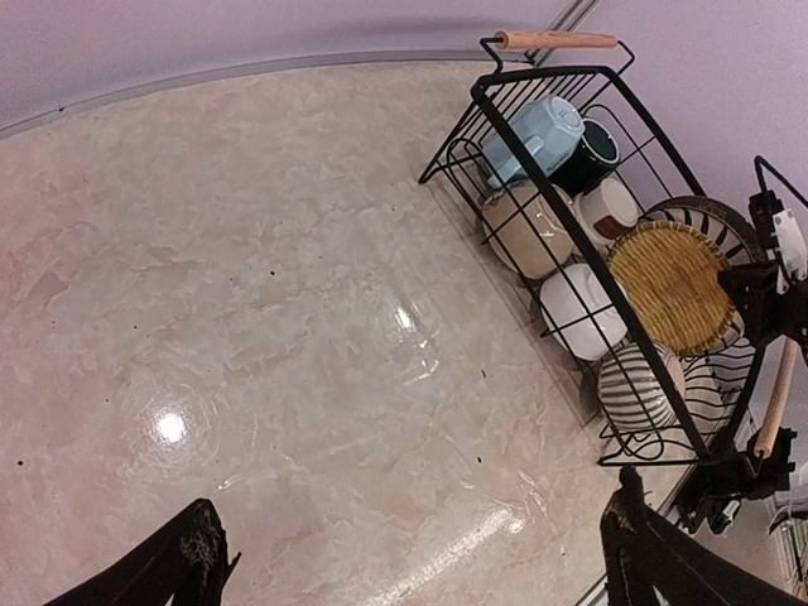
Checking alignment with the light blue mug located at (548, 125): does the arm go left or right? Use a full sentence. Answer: Aligning the TCP with the light blue mug located at (548, 125) requires a shift to the right.
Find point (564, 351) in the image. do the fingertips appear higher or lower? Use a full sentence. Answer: In the image, the fingertips appear lower than point (564, 351).
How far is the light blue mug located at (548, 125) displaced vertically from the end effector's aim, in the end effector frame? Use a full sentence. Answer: The vertical component of the light blue mug located at (548, 125)'s offset from the gripper axis, in the wrist image, is 2.6 inches up.
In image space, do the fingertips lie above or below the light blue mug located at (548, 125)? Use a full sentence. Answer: The fingertips appear below the light blue mug located at (548, 125) in the shot.
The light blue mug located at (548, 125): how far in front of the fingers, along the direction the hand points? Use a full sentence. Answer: Depth-wise, along the approach, the light blue mug located at (548, 125) lies in front of the fingers by 16.0 inches.
